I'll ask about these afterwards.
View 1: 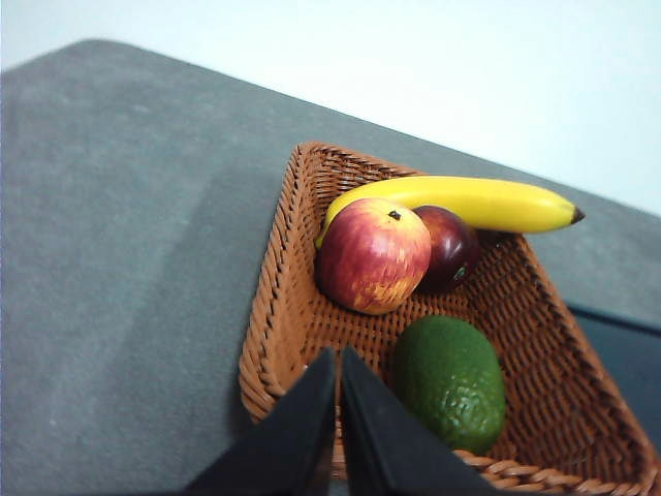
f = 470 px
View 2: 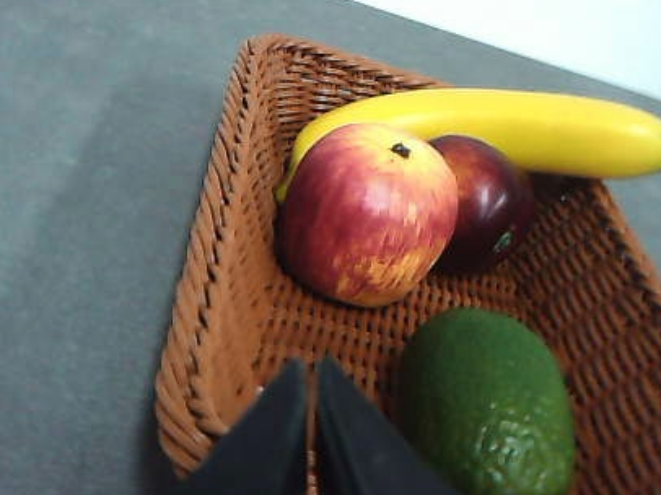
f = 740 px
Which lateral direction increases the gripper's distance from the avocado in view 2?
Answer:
left
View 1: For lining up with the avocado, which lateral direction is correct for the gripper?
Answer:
right
